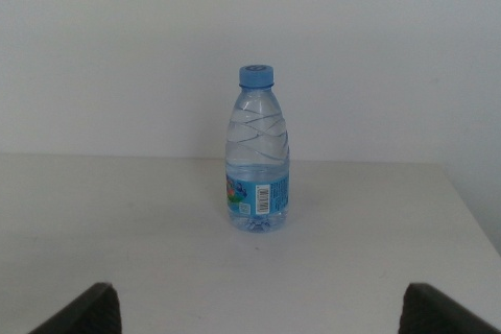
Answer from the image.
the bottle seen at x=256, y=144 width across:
2.5in
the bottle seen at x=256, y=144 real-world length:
6.6in
